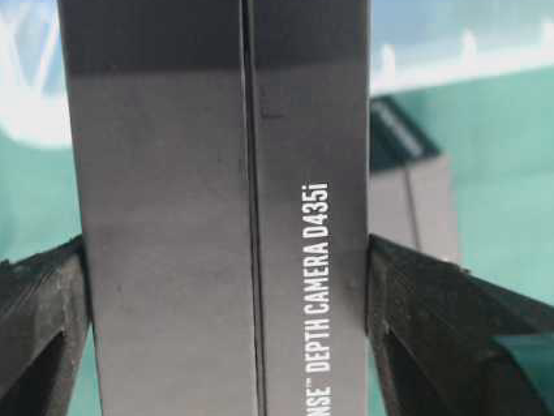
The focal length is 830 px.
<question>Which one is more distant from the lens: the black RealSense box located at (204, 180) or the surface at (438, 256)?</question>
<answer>The surface at (438, 256)</answer>
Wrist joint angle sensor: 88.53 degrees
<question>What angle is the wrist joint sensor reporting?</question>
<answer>88.53 degrees</answer>
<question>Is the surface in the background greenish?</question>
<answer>Yes, the surface in the background is greenish.</answer>
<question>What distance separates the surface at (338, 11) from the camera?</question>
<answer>14.3 cm</answer>
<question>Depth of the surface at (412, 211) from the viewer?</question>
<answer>42.0 cm</answer>
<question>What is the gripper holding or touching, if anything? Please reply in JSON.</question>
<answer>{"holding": "black RealSense depth camera D435i box"}</answer>
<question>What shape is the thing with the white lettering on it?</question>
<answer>It is a rectangular block shape with straight sides.</answer>
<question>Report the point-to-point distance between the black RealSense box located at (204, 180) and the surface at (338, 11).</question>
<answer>3.7 cm</answer>
